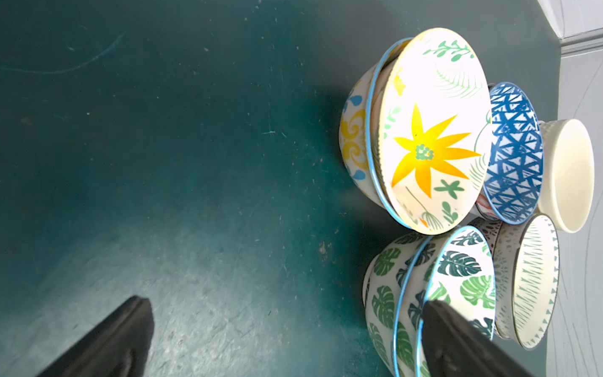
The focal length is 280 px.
The photo places the spot at pixel (44,358) at a depth of 12.0 cm.
As far as I can tell, the spot at pixel (234,64) is 15.8 cm from the camera.
The spot at pixel (535,9) is at a depth of 50.1 cm.
The photo places the spot at pixel (280,315) at a depth of 19.3 cm.
Comparing how far the spot at pixel (55,348) and the spot at pixel (485,143) are from the camera, the farther is the spot at pixel (485,143).
The spot at pixel (341,236) has a depth from the camera of 22.2 cm.
In the real scene, the spot at pixel (55,348) and the spot at pixel (341,236) are separated by 17.0 cm, point to point.
